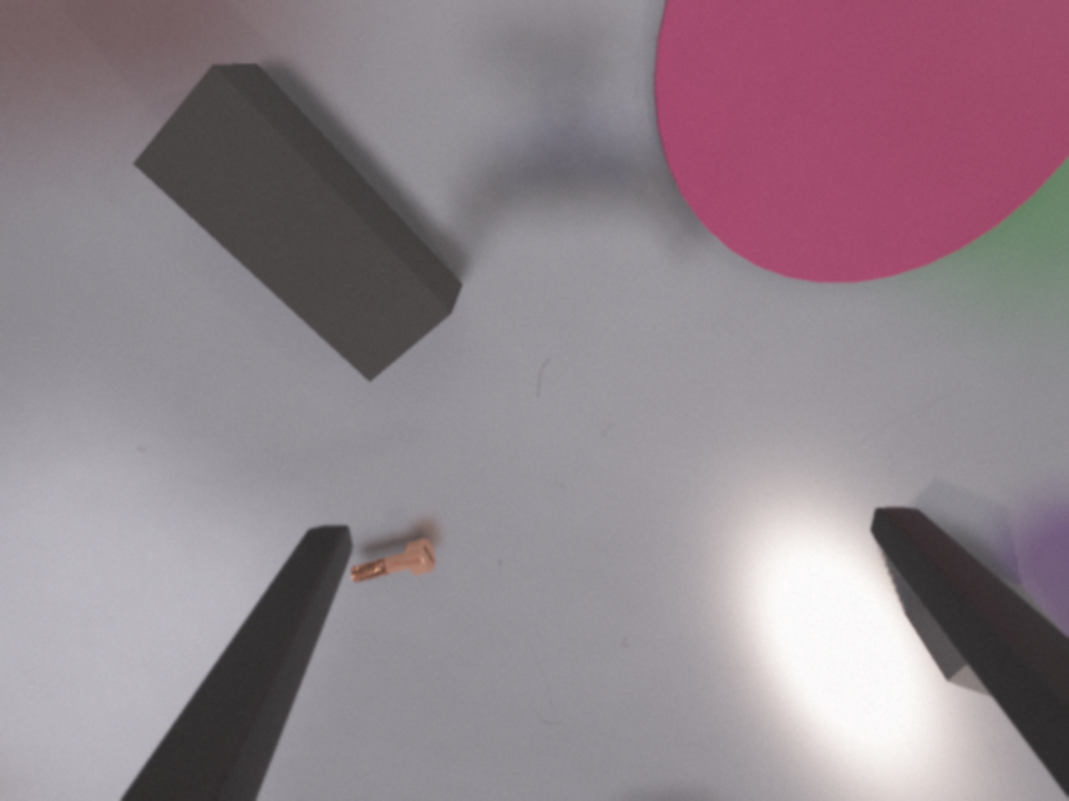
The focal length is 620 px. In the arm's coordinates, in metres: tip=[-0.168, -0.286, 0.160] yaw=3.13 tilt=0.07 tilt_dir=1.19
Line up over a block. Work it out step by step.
Block: at (299, 217)
Where the gripper would land: (584, 331)
Offset right in the picture ≈ -0.065 m
Offset up in the picture ≈ 0.039 m
Picture right, in the arm's axes = (cos(yaw), sin(yaw)) = (cos(3.13), sin(3.13)) = (-1.000, 0.012)
Picture up, in the arm's axes = (-sin(yaw), cos(yaw)) = (-0.012, -1.000)
Move = offset right × picture right + offset up × picture up = -0.065 × (-1.000, 0.012) + 0.039 × (-0.012, -1.000) = (0.065, -0.040) m
New position = tip + move = (-0.168, -0.286) + (0.065, -0.040) = (-0.103, -0.326) m
Distance to move = √(0.065² + (-0.040)²) = 0.076 m
Already lined up (within 0.02 m)? 0.076 ≥ 0.02, so no
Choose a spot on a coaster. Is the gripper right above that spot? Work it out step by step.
Coaster: at (859, 124)
Where the gripper would land: (584, 331)
Offset right in the picture ≈ 0.063 m
Offset up in the picture ≈ 0.052 m
Picture right, in the arm's axes = (cos(yaw), sin(yaw)) = (cos(3.13), sin(3.13)) = (-1.000, 0.012)
Picture up, in the arm's axes = (-sin(yaw), cos(yaw)) = (-0.012, -1.000)
Move = offset right × picture right + offset up × picture up = 0.063 × (-1.000, 0.012) + 0.052 × (-0.012, -1.000) = (-0.064, -0.051) m
New position = tip + move = (-0.168, -0.286) + (-0.064, -0.051) = (-0.232, -0.337) m
Distance to move = √((-0.064)² + (-0.051)²) = 0.082 m
Lined up (within 0.02 m)? 0.082 ≥ 0.02, so no
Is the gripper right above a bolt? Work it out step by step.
Bolt: at (413, 559)
Where the gripper would land: (584, 331)
Offset right in the picture ≈ -0.057 m
Offset up in the picture ≈ -0.075 m
Picture right, in the arm's axes = (cos(yaw), sin(yaw)) = (cos(3.13), sin(3.13)) = (-1.000, 0.012)
Picture up, in the arm's axes = (-sin(yaw), cos(yaw)) = (-0.012, -1.000)
Move = offset right × picture right + offset up × picture up = -0.057 × (-1.000, 0.012) + (-0.075) × (-0.012, -1.000) = (0.058, 0.074) m
New position = tip + move = (-0.168, -0.286) + (0.058, 0.074) = (-0.110, -0.212) m
Distance to move = √(0.058² + 0.074²) = 0.094 m
Lined up (within 0.02 m)? 0.094 ≥ 0.02, so no
